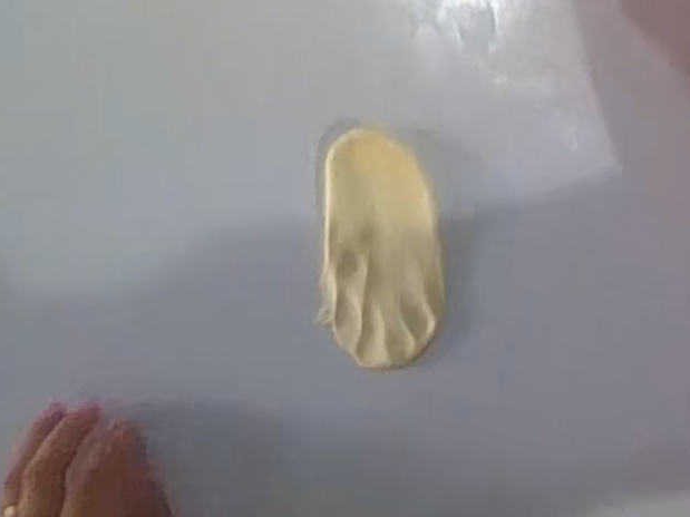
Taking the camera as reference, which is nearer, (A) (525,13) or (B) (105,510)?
(B) (105,510)

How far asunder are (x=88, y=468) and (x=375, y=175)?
0.221m

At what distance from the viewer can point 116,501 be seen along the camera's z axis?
18.11 inches

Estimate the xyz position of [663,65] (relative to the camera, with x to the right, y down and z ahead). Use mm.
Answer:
(177, -108, 487)

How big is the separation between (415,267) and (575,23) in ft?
0.551

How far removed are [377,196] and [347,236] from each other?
0.028 metres

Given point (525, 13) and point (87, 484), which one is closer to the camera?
point (87, 484)

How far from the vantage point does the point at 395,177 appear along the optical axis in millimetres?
486

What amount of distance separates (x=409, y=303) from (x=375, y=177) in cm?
7.3

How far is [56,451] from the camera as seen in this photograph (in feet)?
1.521

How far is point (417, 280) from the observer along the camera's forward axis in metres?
0.485

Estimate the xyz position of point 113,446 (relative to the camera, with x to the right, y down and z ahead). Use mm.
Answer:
(-125, 101, 467)

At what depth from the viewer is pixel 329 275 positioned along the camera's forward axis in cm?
49.4

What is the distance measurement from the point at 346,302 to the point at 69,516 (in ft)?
0.603

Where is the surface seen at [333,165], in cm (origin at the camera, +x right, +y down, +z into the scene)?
(-0.6, -5.3, 49.4)

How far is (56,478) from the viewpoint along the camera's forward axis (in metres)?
0.456

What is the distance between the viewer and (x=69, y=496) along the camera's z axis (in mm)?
449

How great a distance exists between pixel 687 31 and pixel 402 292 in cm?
21.3

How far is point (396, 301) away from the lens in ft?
1.594

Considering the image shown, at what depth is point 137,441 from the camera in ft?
1.564
